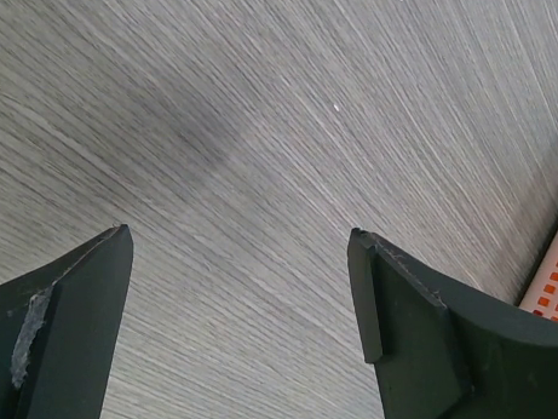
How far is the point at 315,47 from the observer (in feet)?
0.68

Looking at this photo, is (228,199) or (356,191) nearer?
(228,199)

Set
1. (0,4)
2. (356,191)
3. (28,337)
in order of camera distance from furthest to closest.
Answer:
(356,191), (0,4), (28,337)

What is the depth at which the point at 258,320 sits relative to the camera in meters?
0.23

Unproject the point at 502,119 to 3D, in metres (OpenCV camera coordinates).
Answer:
(0.143, -0.058, 0.309)

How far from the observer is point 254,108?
0.20 meters

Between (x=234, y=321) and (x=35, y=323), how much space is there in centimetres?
14.5

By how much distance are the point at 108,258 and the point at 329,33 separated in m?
0.14

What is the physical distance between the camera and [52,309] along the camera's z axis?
89 millimetres

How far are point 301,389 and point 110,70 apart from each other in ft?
0.63

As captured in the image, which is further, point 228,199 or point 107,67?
point 228,199

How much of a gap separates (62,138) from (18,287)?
0.08 metres

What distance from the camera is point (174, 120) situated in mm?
179

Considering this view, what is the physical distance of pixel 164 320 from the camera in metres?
0.20

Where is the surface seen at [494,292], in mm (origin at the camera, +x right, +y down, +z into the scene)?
(159, 61, 362)

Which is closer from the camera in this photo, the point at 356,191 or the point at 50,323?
the point at 50,323

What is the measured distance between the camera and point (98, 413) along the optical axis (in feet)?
0.40

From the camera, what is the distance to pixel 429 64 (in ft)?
0.84

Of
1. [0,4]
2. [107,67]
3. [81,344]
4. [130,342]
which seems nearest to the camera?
[81,344]

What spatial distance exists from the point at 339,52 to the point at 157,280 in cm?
13.0

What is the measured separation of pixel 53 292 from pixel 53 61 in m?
0.09

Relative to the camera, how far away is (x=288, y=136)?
21.3 cm

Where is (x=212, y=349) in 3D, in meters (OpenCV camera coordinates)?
(-0.031, 0.064, 0.220)
